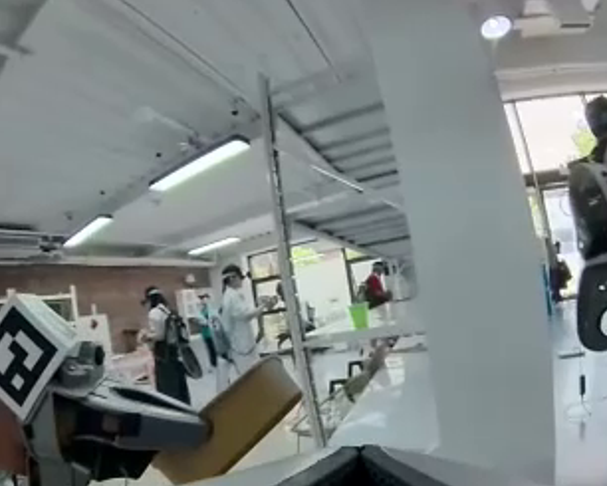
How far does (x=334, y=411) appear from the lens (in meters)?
1.516

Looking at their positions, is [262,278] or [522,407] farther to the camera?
[262,278]

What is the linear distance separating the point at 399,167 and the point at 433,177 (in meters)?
0.078

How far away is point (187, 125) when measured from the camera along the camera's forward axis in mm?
2750

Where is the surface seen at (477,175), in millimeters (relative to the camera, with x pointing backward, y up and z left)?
(-546, 149, -344)

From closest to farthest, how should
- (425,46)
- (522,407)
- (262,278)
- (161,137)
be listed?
1. (522,407)
2. (425,46)
3. (161,137)
4. (262,278)

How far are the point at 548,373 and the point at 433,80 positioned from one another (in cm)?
68.3

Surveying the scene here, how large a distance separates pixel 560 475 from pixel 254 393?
1411 millimetres

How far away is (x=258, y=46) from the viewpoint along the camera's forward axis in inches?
80.21

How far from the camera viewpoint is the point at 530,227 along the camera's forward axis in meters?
0.483

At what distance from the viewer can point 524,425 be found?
16.93 inches

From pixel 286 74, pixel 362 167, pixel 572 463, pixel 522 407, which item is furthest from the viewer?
pixel 286 74

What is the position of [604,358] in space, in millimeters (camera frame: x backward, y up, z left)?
(-1594, -882, -2475)

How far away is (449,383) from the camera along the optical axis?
523 mm

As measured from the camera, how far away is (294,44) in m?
2.057

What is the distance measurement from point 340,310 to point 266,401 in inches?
204.15

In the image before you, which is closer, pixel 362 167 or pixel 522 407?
pixel 522 407

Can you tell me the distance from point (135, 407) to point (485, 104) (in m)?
0.750

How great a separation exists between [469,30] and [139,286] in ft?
18.443

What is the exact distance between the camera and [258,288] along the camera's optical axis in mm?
5729

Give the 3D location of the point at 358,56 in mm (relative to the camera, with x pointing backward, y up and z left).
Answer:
(-2189, 1462, -366)

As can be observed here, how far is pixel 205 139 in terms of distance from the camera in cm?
280.3

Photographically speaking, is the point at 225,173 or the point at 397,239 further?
the point at 225,173
